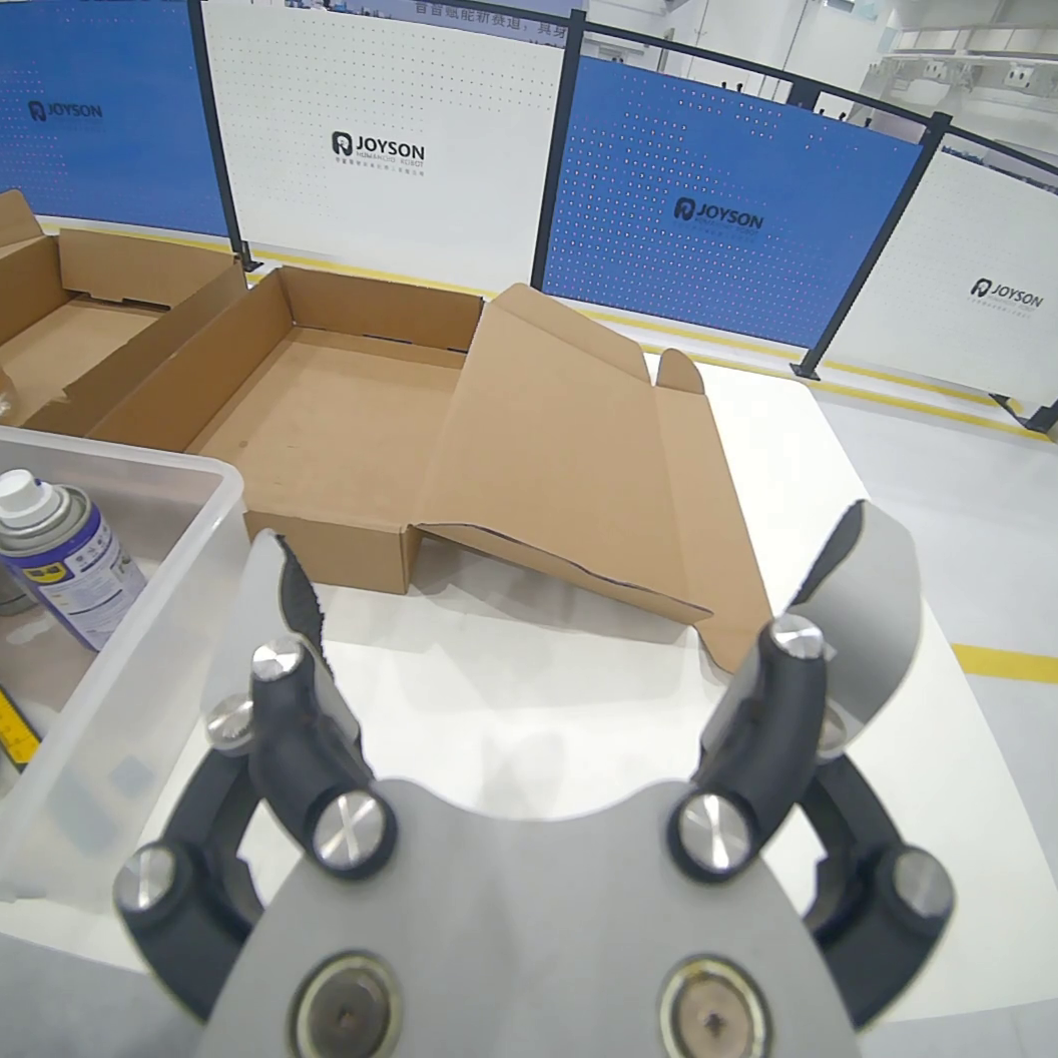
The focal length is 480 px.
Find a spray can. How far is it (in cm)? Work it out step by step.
Pixel: (50, 534)
Opposite edges: (27, 584), (99, 513)
Size in pixels = √((99 − 27)² + (584 − 513)²) = 101 px
Real size ≈ 4.5 cm
Distance from the camera = focal length × real size ÷ size in pixels = 480 × 4.5 ÷ 101 = 21.4 cm
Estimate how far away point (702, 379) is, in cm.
57.5
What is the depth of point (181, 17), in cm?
166.0
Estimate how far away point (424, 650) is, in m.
0.295
